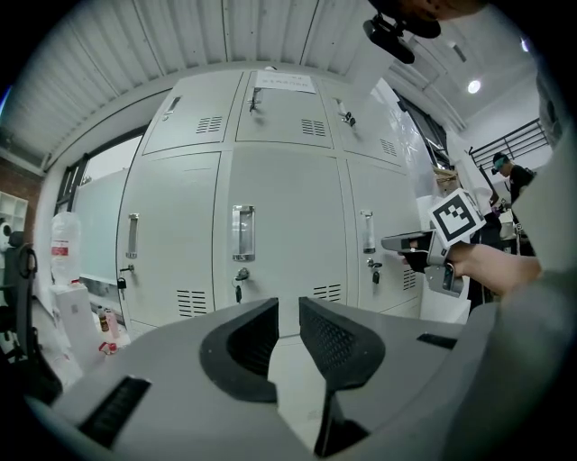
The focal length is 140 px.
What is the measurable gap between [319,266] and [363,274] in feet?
0.405

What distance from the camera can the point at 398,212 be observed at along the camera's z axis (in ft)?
1.134

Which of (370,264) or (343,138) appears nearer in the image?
(370,264)

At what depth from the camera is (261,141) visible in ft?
0.991

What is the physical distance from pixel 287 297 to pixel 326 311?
0.201m

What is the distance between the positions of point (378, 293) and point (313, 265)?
209mm

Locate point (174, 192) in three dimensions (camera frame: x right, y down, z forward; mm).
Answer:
(-261, -90, 252)

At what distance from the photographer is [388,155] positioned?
0.373 meters

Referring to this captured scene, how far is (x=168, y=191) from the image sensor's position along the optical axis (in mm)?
249

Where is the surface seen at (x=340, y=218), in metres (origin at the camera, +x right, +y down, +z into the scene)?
(0.123, -0.031, 0.306)

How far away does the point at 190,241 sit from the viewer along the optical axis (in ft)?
0.811

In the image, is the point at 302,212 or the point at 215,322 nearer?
the point at 215,322

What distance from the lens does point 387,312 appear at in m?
0.302

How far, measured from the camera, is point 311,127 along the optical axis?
332mm

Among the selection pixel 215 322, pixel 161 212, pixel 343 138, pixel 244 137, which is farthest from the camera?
pixel 343 138

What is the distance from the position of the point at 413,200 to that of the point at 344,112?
1.273ft

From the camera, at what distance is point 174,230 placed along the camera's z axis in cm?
24.3
